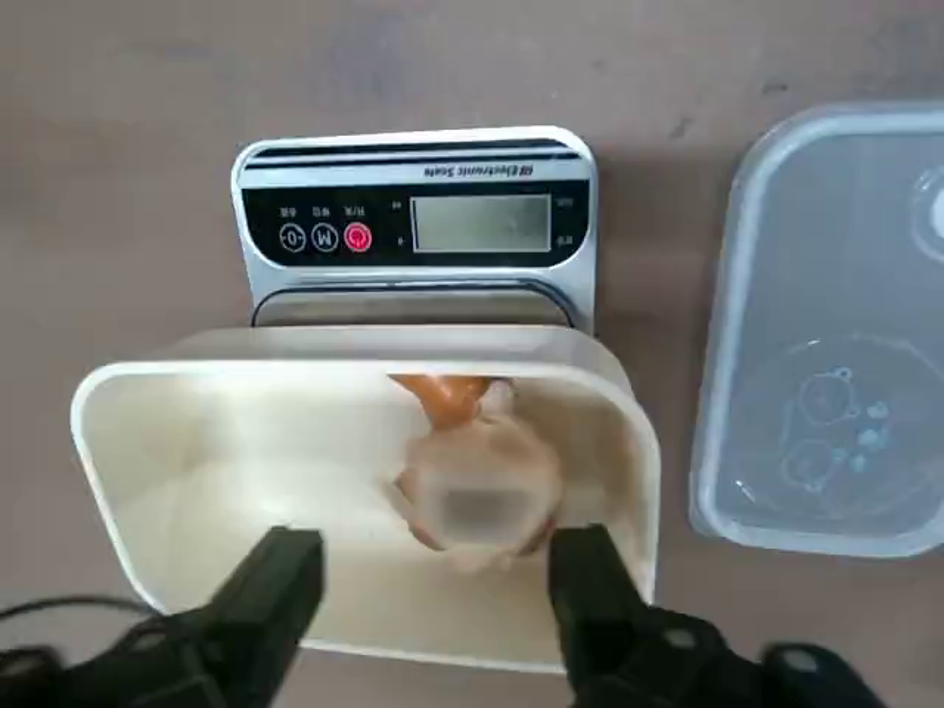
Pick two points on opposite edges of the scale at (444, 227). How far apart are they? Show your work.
True size ~ 14.7 cm
Opposite edges: (239, 229), (596, 229)
Size in the image = 596 - 239 = 357 px
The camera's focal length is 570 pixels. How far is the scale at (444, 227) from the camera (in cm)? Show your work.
Distance = focal length * true size / size in the image = 570 * 14.7 / 357 = 23.5 cm
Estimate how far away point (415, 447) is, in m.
0.22
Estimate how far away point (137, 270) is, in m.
0.28
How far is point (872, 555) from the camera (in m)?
0.27
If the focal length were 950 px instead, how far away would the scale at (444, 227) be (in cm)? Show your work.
Distance = focal length * true size / size in the image = 950 * 14.7 / 357 = 39.1 cm
